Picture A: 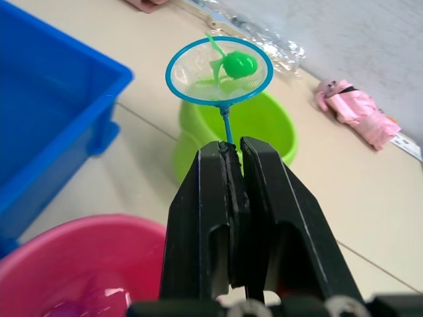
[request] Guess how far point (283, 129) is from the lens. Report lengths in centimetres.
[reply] 26 cm
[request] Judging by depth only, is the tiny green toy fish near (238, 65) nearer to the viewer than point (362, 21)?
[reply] yes
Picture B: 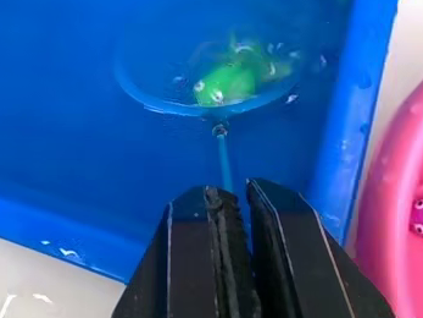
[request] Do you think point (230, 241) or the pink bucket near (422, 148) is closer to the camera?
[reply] point (230, 241)
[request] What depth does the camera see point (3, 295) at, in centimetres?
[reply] 20 cm
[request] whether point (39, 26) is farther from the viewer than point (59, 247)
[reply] yes
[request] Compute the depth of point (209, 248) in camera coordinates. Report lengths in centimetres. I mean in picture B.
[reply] 7 cm
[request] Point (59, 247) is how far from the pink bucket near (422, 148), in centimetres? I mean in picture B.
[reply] 9 cm
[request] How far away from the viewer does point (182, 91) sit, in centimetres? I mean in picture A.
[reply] 18 cm
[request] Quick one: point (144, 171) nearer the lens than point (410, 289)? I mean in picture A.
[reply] yes
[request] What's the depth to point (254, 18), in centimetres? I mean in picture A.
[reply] 57 cm
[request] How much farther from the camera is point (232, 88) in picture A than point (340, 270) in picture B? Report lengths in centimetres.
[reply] 12 cm
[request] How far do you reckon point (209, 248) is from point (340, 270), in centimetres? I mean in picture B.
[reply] 2 cm
